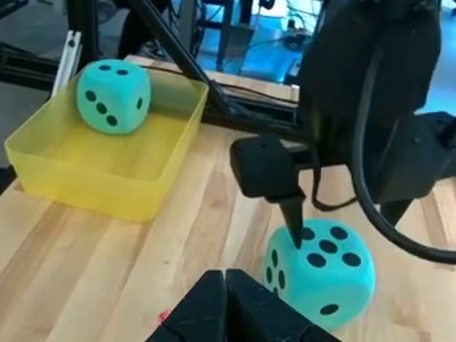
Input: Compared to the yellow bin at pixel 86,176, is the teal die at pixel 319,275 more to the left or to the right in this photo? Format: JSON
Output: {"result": "right"}
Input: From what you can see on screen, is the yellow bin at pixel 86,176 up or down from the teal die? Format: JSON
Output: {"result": "up"}
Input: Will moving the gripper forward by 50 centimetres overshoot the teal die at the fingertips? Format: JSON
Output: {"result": true}
